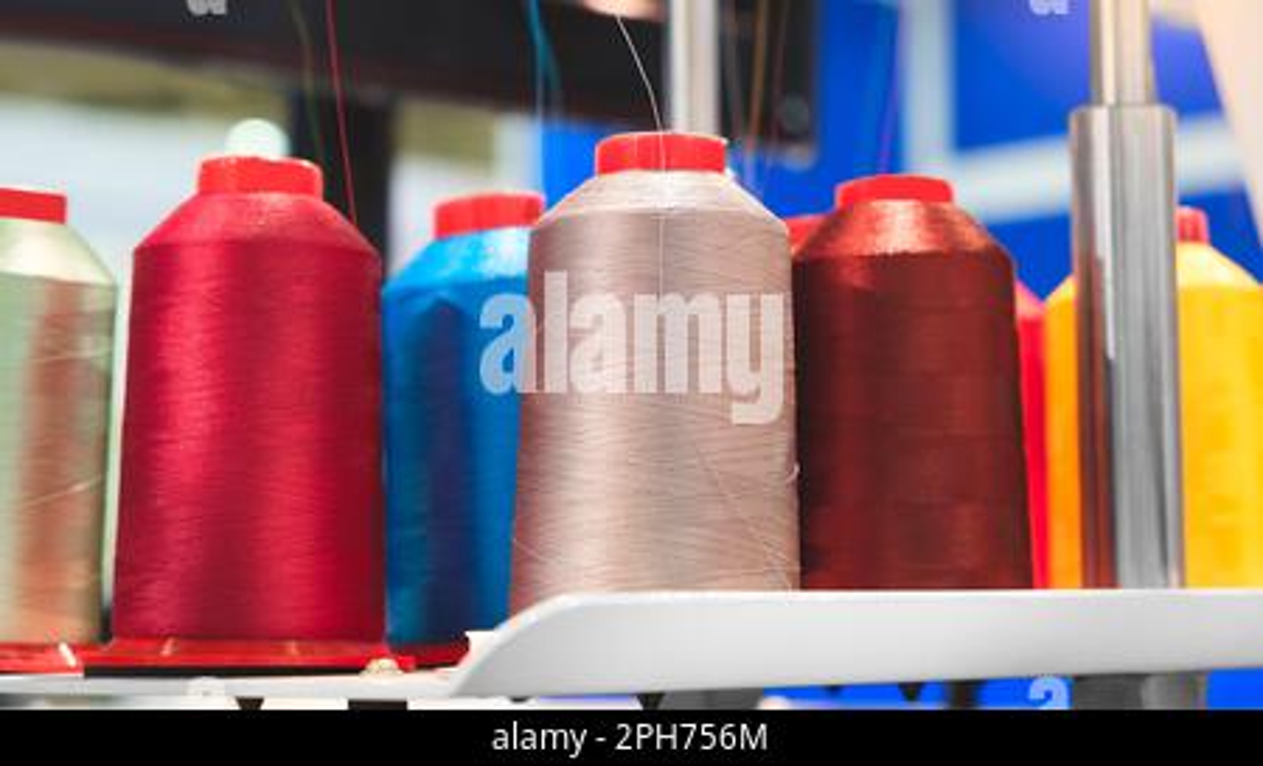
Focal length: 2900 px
physically larger of the thread spool at 254,433, the red plastic cap at 660,152 ... thread spool
width across the thread spool at 254,433 (mm) ... 62
the thread spool at 254,433 distance from the red plastic cap at 660,152 (mm) ... 120
